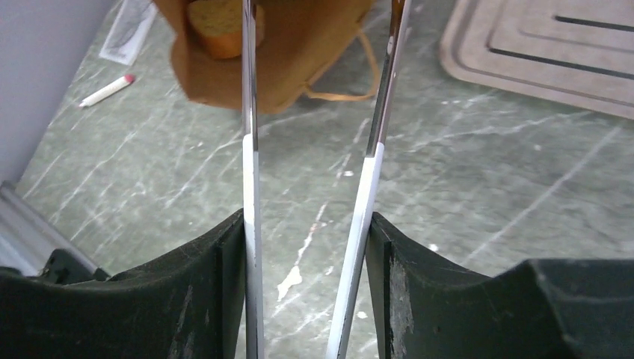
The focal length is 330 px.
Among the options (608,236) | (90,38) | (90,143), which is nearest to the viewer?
(608,236)

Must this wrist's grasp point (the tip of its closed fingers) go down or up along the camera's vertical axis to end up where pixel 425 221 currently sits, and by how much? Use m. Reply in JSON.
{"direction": "down", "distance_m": 0.024}

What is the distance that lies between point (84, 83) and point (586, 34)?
675 millimetres

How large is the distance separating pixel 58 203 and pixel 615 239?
26.89 inches

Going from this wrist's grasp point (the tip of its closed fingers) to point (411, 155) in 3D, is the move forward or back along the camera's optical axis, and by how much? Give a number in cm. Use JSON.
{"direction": "forward", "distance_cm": 18.0}

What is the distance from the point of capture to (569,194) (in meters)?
0.28

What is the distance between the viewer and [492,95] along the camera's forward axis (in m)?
0.32

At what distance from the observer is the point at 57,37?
0.52m

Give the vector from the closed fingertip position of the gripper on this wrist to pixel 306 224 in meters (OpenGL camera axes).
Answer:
(-0.012, -0.031, -0.203)

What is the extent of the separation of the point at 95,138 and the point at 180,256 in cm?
51.2

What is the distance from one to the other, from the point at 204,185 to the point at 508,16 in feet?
1.26

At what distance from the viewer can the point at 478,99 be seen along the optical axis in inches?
12.53

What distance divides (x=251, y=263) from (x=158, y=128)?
0.40 m

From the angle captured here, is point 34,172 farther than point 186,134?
Yes

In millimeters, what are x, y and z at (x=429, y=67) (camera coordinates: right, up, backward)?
(112, 116, -341)

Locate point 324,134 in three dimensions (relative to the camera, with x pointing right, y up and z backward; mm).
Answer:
(2, 49, -366)

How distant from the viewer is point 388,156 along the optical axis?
0.34 meters

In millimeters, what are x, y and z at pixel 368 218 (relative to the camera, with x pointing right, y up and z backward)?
(19, -17, -133)

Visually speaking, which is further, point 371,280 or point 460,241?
point 460,241

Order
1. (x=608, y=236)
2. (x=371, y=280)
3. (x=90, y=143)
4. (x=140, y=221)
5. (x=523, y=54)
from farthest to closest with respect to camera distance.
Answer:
(x=90, y=143)
(x=140, y=221)
(x=523, y=54)
(x=608, y=236)
(x=371, y=280)

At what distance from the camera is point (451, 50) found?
0.33 m

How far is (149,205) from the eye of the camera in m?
0.43

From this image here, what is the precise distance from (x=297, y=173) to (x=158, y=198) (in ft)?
0.66

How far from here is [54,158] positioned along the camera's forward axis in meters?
0.52

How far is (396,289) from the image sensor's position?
0.09 m

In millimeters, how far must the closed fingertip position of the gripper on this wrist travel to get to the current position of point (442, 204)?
201

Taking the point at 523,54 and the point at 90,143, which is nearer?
the point at 523,54
